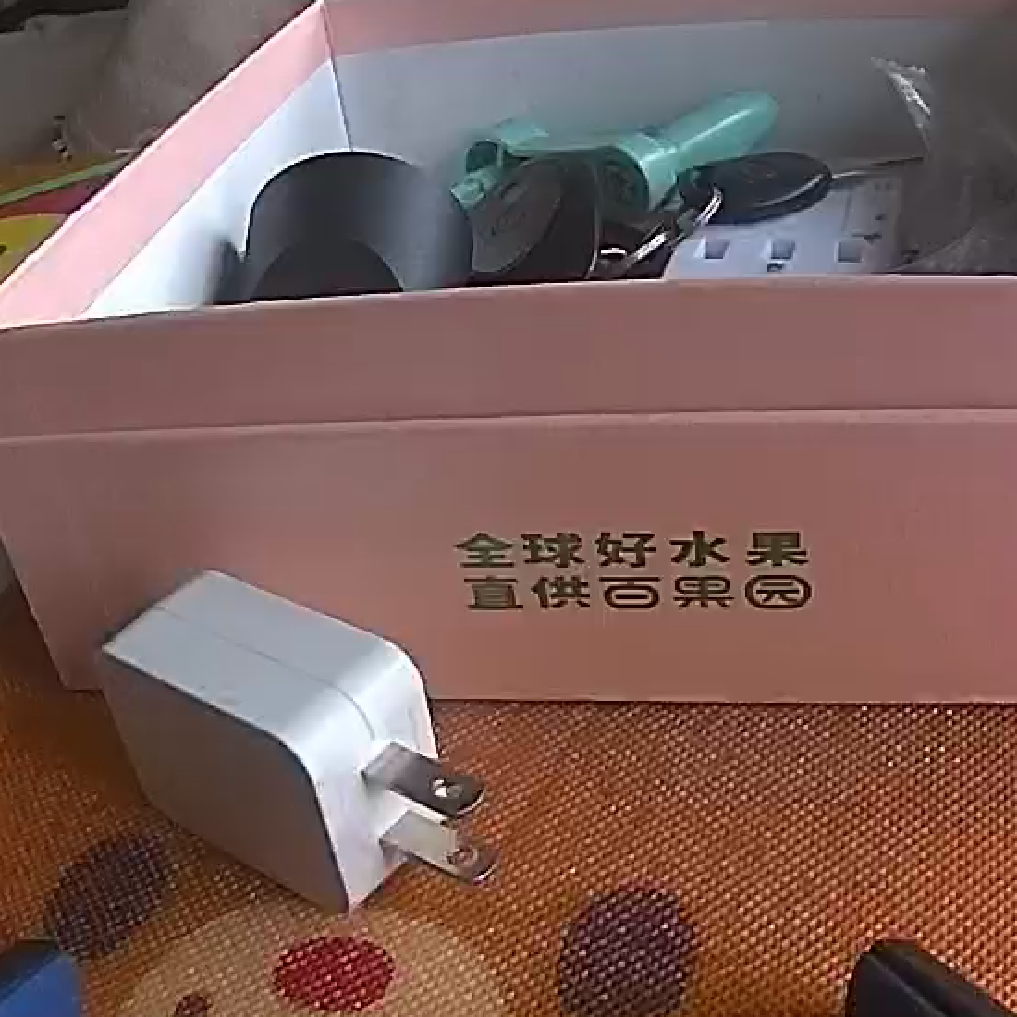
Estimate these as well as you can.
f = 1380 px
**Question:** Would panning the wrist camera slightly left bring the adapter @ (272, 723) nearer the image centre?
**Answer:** yes

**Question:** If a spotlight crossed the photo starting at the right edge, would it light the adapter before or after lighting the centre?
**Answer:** after

